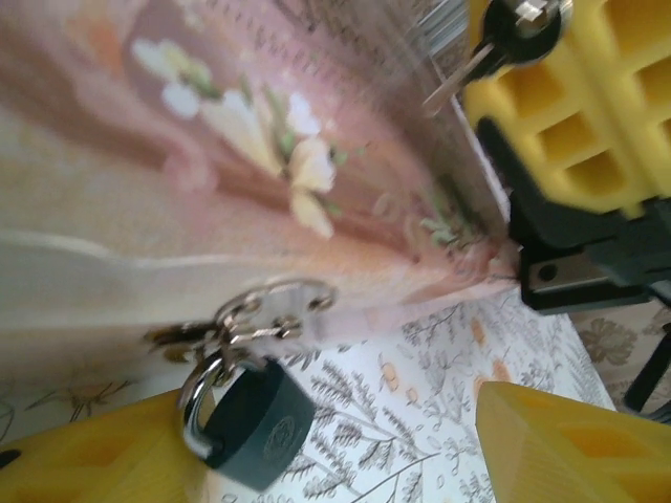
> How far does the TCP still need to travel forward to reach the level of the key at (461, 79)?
2.0 cm
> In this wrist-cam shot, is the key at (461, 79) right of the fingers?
yes
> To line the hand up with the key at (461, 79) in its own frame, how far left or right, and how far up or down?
right: 2.3 cm; up: 6.7 cm
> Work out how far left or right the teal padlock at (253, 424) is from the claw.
left: 1.9 cm
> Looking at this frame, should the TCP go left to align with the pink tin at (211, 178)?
yes
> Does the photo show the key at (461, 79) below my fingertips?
no
